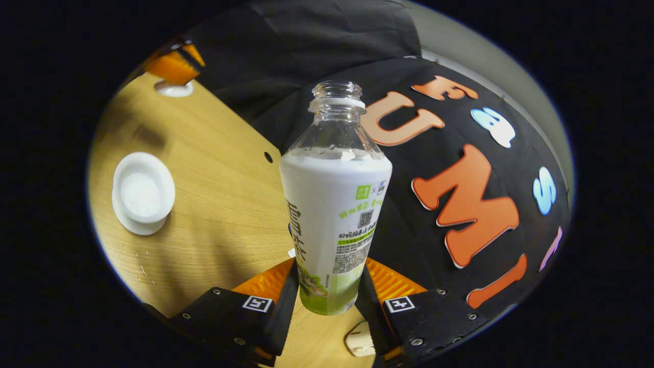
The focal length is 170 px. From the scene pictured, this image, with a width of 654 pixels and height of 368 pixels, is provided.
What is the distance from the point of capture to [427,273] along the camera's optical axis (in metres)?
0.34

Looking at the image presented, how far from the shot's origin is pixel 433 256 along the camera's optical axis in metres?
0.35

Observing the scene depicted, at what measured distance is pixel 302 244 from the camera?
0.08m

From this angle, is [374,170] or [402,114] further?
[402,114]

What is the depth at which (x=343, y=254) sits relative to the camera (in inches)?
3.07

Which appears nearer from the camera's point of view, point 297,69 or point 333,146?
point 333,146

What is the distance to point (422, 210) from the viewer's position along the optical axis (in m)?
0.41

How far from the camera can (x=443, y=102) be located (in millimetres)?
476

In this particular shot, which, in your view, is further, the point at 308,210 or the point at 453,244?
the point at 453,244

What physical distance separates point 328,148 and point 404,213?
0.43 metres

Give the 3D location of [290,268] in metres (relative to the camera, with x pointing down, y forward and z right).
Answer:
(0.072, 0.113, -0.030)

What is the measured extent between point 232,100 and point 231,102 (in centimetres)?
1.5

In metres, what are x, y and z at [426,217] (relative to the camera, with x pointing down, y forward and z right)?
(0.095, 0.393, 0.276)

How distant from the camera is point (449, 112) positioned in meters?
0.45

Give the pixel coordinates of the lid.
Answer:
(173, 90)

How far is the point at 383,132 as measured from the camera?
1.698ft

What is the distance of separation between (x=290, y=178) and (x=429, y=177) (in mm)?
475

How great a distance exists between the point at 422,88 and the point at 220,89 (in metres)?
1.04
